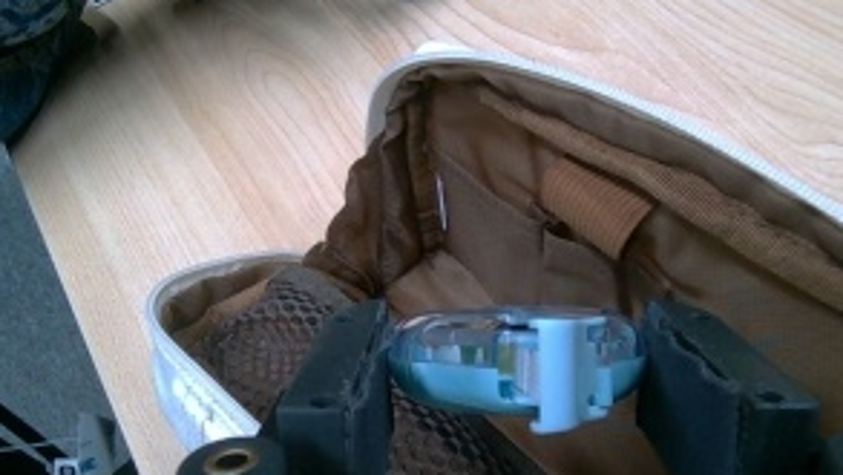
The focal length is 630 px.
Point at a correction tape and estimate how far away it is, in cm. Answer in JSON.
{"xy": [545, 364], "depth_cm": 8.3}
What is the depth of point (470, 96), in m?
0.159
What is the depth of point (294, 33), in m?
0.320
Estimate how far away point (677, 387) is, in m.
0.087
